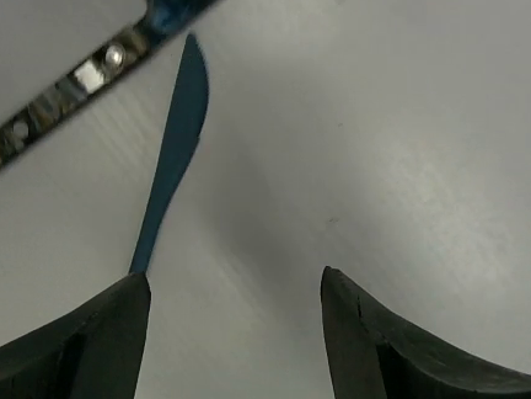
[request] I need to know whether the silver knife seen at (102, 64) is less than 5 centimeters from the hand's fingertips.
A: No
B: Yes
[reply] A
[request] I need to know whether the blue knife seen at (171, 150) is less than 11 centimeters from the hand's fingertips.
A: No
B: Yes
[reply] B
